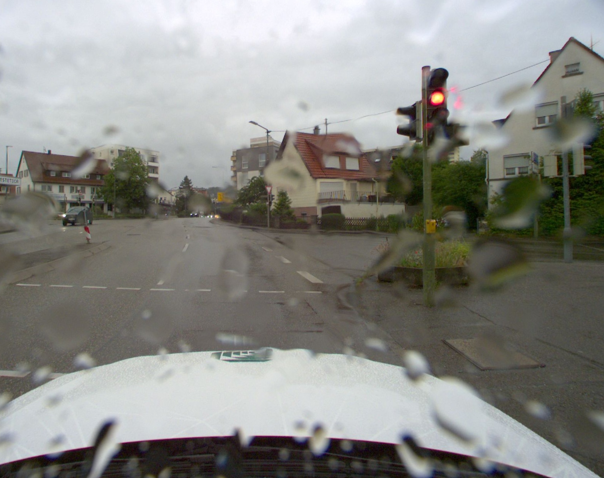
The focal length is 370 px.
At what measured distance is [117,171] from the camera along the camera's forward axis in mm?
65498

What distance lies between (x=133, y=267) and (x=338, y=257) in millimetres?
6361

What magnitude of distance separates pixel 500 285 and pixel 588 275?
7.87 feet

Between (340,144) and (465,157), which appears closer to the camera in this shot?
(465,157)

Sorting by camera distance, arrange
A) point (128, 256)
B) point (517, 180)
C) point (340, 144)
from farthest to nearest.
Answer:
point (340, 144) → point (517, 180) → point (128, 256)

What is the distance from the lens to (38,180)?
60.8 metres

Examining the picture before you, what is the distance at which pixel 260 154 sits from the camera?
204 feet

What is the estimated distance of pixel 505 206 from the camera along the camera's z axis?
22.9 metres

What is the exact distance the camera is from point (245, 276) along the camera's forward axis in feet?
28.4

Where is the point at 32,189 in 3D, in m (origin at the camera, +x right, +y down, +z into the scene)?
(-49.80, -8.78, 60.28)

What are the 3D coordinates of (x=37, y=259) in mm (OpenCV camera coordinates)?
(-7144, 572, 9000)

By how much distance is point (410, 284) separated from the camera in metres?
7.27

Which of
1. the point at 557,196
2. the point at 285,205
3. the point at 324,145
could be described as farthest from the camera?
the point at 324,145

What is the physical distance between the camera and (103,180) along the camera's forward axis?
216ft

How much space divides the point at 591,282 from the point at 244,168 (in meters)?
59.1

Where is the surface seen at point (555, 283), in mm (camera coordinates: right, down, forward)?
(4279, 713, 7460)

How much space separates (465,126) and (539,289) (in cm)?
322

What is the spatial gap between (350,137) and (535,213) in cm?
2156

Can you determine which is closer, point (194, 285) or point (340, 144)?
point (194, 285)

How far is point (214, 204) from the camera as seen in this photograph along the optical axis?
2386 inches

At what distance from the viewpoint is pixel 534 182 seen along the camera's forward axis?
21945 millimetres

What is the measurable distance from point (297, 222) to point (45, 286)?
25.8 meters

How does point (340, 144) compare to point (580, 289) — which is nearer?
point (580, 289)
